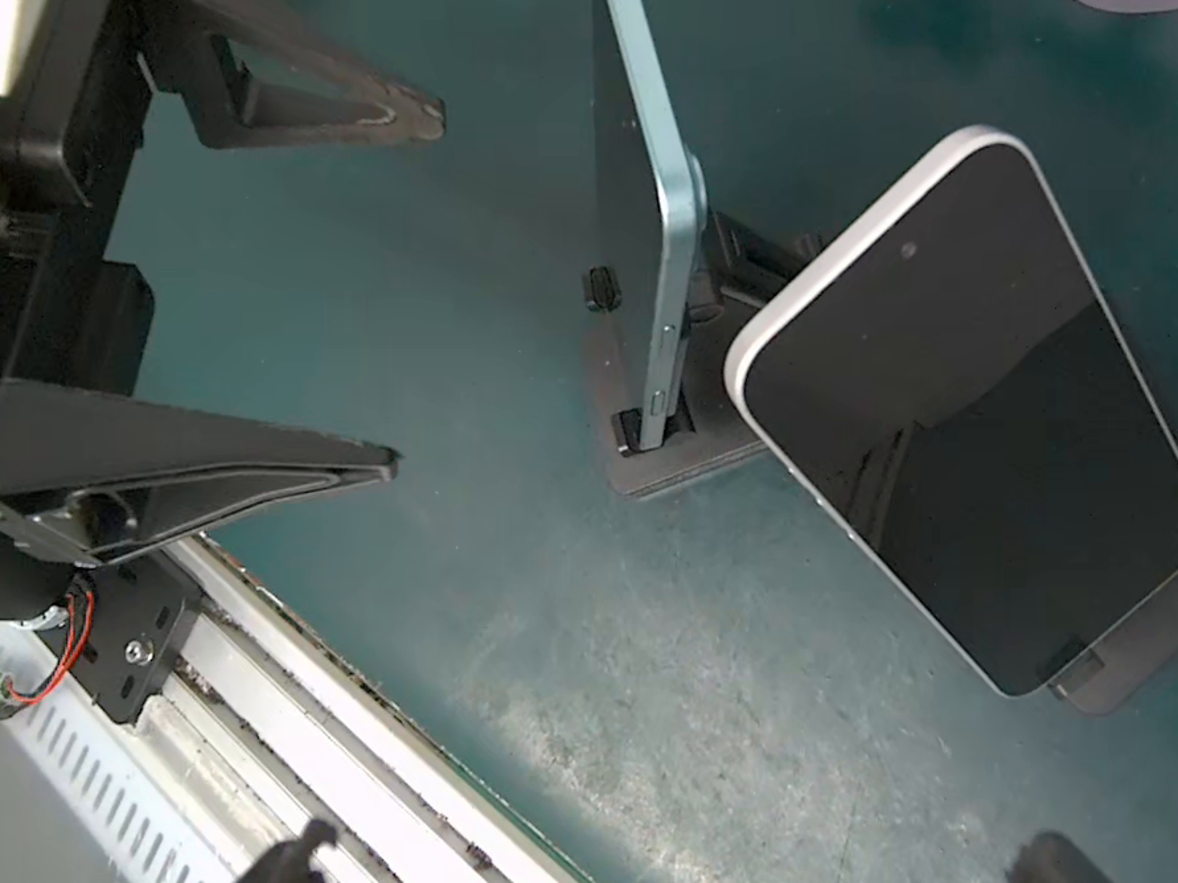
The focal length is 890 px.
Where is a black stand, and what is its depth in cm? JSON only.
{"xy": [723, 450], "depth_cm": 34.4}
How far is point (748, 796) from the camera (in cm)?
31.7
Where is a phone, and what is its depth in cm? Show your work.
Pixel: (935, 378)
Edge pixels: (858, 542), (1108, 312)
Apparent size = √((1108 − 858)² + (542 − 312)²) = 340 px
Actual size ≈ 7.0 cm
Distance from the camera = focal length × actual size ÷ apparent size = 890 × 7.0 ÷ 340 = 18.3 cm
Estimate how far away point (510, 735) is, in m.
0.358
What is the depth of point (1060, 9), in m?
0.340
